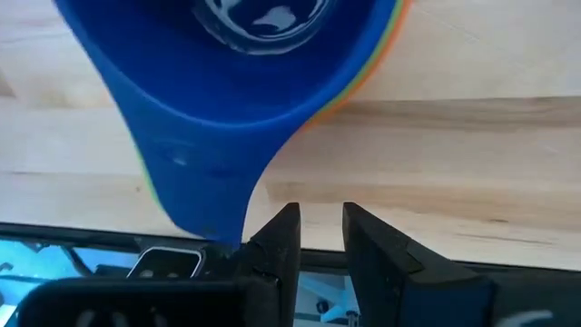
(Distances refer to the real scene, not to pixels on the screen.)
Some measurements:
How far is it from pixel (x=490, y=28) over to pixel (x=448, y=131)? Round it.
Roughly 4 cm in a straight line.
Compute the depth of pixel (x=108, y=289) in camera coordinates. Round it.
Depth: 3 cm.
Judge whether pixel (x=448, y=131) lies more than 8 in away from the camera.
No
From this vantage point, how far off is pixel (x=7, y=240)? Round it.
25 cm or so.
